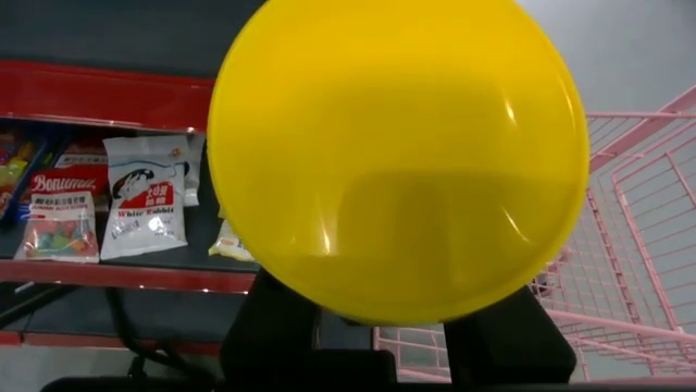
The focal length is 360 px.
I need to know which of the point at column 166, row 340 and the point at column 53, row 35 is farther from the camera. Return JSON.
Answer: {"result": "point at column 166, row 340"}
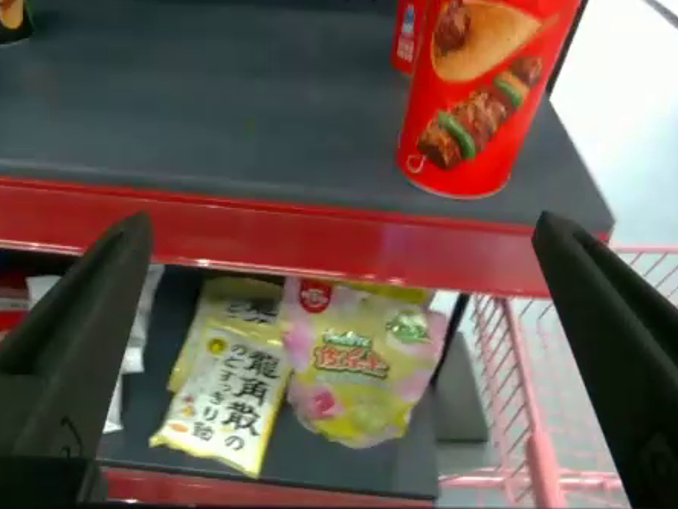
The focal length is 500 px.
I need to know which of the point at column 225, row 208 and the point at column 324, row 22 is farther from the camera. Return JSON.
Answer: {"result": "point at column 324, row 22"}
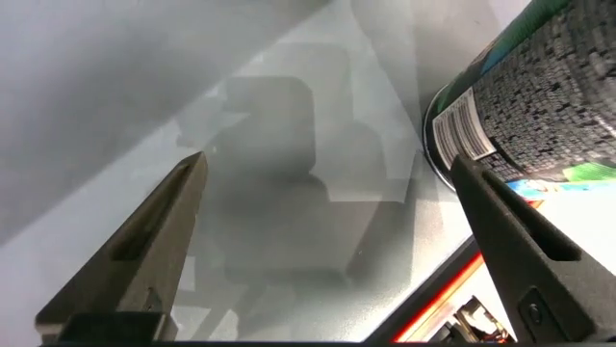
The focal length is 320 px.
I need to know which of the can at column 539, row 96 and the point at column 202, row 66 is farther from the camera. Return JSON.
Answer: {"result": "point at column 202, row 66"}
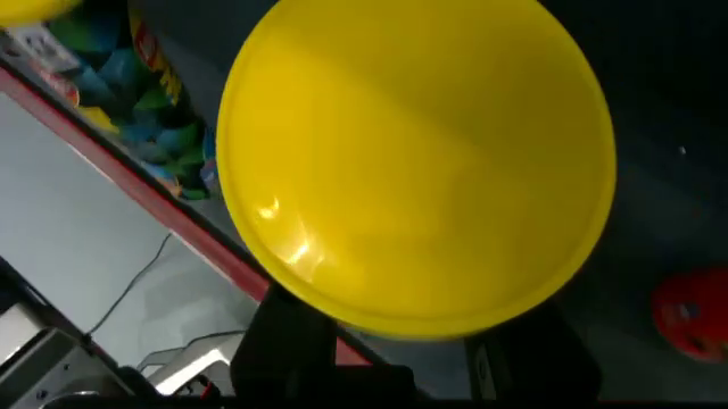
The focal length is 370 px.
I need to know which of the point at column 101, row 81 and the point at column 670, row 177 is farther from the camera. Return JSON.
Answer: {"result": "point at column 670, row 177"}
